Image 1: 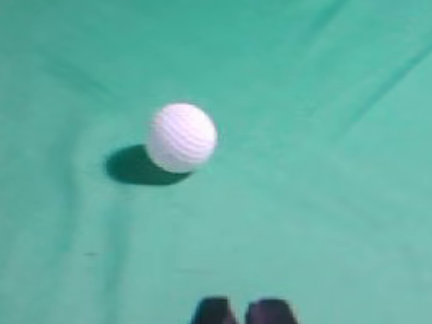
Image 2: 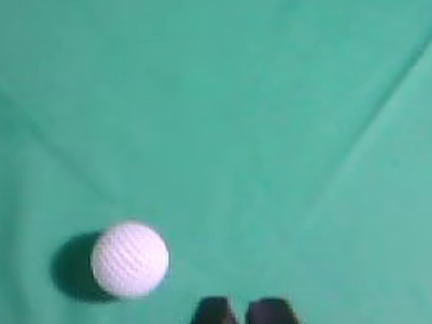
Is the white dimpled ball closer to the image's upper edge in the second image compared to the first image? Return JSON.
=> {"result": "no"}
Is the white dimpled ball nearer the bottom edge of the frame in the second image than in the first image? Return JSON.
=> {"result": "yes"}
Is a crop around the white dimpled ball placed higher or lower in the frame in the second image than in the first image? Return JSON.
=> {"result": "lower"}
